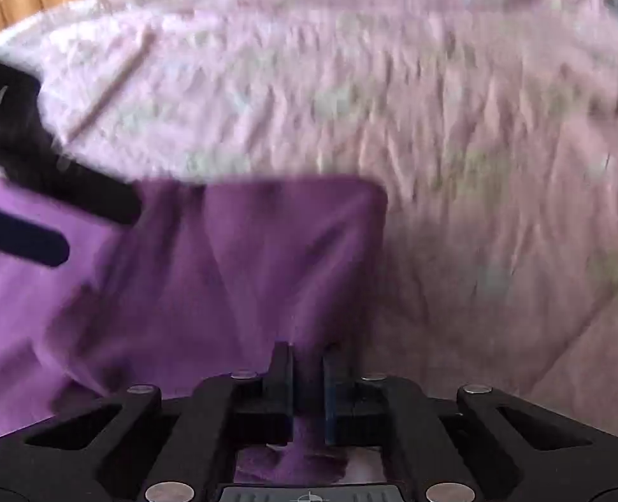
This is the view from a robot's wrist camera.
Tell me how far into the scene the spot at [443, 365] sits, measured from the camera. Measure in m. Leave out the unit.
0.189
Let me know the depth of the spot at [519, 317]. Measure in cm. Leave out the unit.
19.6
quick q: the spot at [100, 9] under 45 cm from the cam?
no
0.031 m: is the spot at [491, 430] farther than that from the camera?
yes
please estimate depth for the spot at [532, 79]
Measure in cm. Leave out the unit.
35.0
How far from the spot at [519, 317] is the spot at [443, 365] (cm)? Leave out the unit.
4.2
